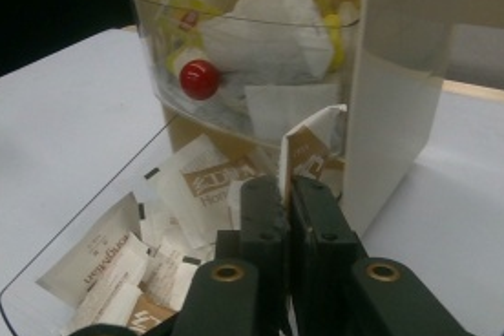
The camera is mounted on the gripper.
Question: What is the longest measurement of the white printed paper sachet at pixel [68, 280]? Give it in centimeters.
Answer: 6

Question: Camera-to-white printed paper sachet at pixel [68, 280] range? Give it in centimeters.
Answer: 21

